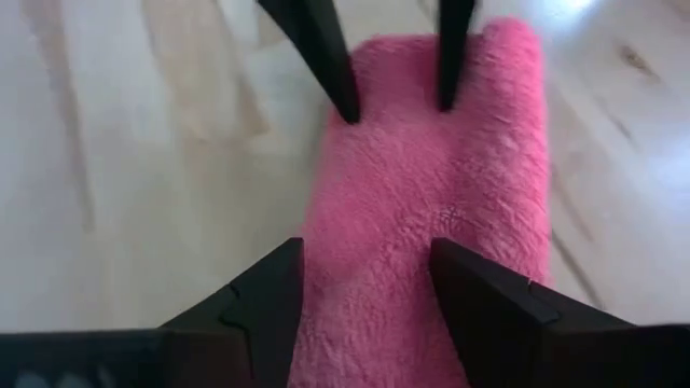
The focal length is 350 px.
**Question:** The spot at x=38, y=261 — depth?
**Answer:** 5.9 in.

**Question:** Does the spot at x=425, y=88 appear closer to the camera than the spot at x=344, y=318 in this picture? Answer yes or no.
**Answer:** No.

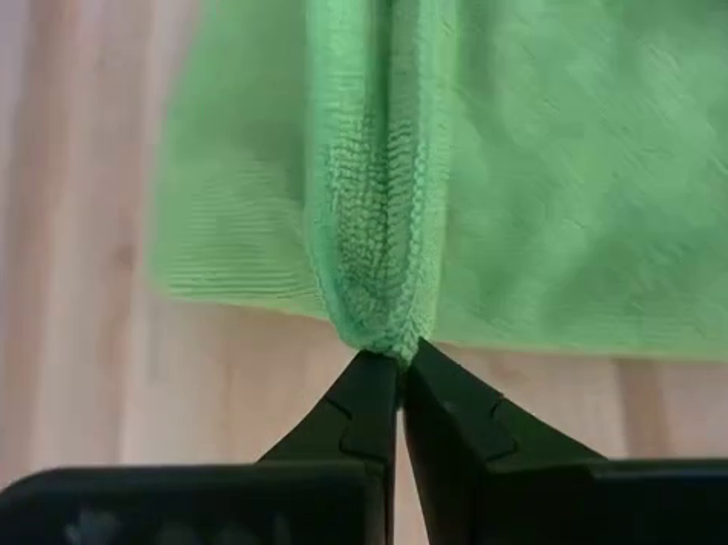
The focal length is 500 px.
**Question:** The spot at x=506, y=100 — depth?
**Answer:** 6.7 in.

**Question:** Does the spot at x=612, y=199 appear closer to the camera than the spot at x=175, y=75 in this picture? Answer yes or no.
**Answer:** Yes.

